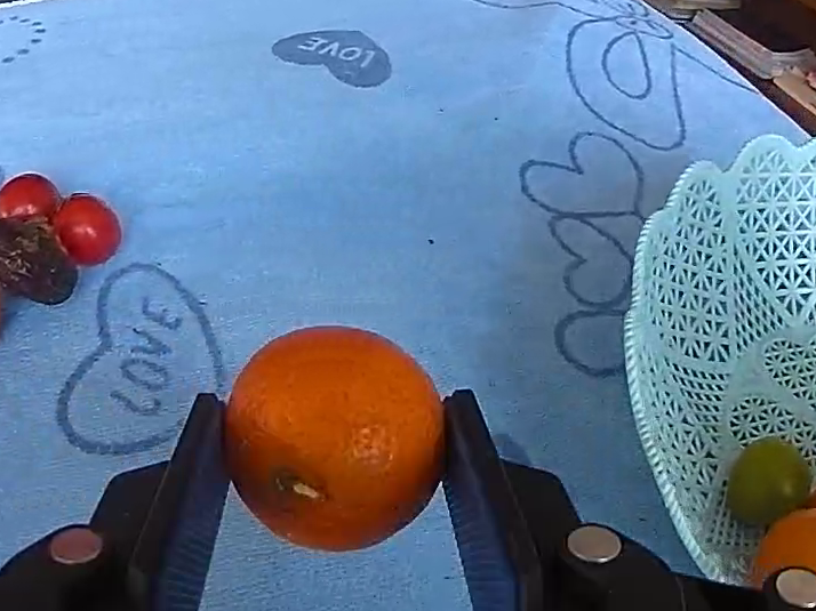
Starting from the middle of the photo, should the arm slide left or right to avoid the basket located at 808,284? left
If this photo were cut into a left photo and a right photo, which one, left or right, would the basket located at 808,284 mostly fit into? right
